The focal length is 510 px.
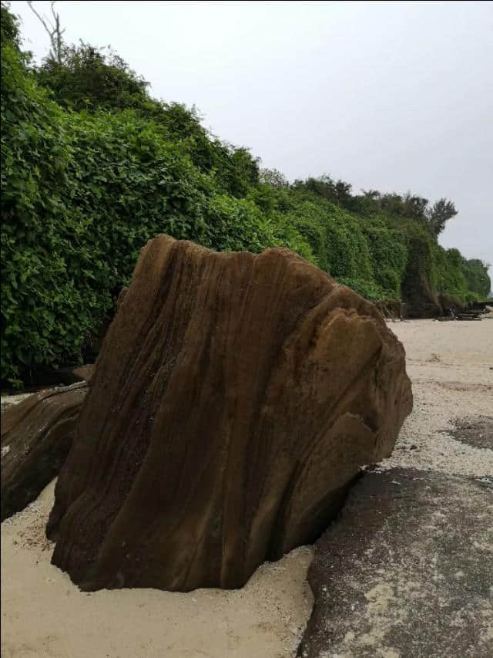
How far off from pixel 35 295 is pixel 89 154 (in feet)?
7.08

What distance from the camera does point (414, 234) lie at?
88.4 ft

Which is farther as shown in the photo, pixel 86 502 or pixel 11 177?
pixel 11 177

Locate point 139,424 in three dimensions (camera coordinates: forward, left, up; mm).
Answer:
(2371, 495, -440)

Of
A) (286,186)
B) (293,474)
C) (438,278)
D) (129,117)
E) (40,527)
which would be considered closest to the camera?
(40,527)

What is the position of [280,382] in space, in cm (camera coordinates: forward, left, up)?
(240, -16, -25)

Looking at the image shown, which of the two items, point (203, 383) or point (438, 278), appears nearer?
point (203, 383)

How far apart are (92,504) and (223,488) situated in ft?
1.90

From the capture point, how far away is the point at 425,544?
8.14 feet

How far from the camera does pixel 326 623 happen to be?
2117 millimetres

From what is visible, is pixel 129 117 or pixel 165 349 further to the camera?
pixel 129 117

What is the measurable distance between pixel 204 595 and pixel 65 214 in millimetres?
2721

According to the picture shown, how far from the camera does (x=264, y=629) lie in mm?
2125

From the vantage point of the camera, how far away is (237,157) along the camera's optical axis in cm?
1030

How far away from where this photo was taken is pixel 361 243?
72.2ft

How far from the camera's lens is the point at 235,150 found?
10.5 m

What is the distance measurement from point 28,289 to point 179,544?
5.77ft

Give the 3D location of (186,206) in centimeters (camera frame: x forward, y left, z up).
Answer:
(542, 63, 129)

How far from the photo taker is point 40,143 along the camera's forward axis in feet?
10.8

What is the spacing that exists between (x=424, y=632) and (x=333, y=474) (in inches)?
33.9

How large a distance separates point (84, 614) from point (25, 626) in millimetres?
379

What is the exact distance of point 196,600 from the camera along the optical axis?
2205 mm

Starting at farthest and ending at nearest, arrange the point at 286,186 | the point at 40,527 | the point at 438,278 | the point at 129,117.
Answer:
the point at 438,278
the point at 286,186
the point at 129,117
the point at 40,527
